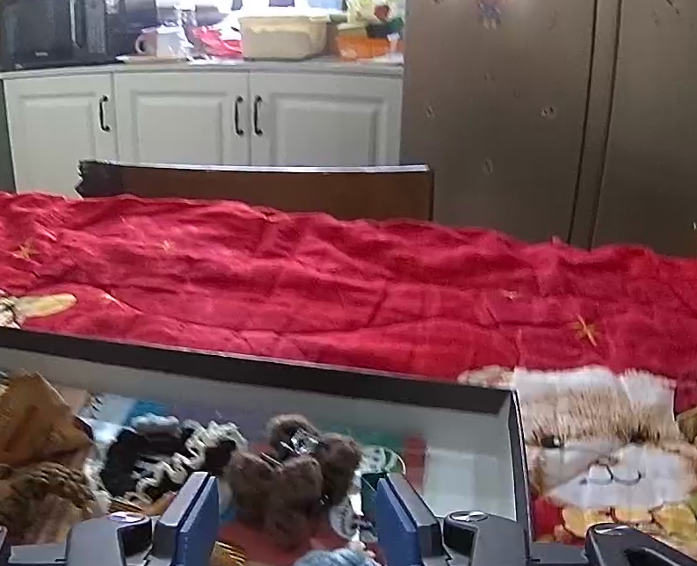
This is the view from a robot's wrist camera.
Estimate how far the spot at 137,320 lies from the spot at 592,45 in the physical scene.
Options: 0.82 meters | 0.41 meters | 1.16 meters | 0.58 meters
1.16 meters
Judging from the image, how far is the spot at 372,413 from the spot at 165,252?
Options: 0.28 meters | 0.59 meters | 1.26 meters | 2.65 meters
0.28 meters
depth of the spot at 682,172
Options: 1.29 meters | 0.59 meters | 1.91 meters | 0.87 meters
1.29 meters
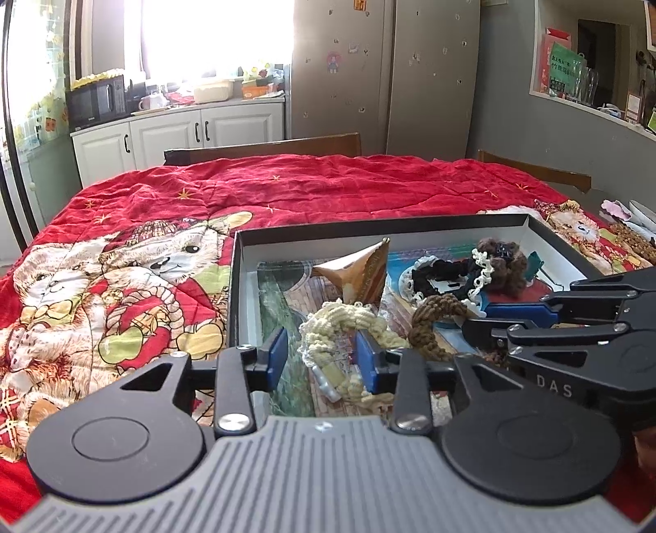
Estimate how far the spot at 217,75 lies from the spot at 325,9 in the physical scene.
Options: 2.43 meters | 1.55 meters | 3.79 meters | 0.99 meters
0.99 meters
Judging from the image, how far is the spot at 409,23 from the spot at 111,69?
Options: 6.26 meters | 1.75 meters | 11.85 meters | 3.31 meters
1.75 meters
depth of the spot at 409,23
Options: 1.03 meters | 1.50 meters | 2.19 meters
1.03 meters
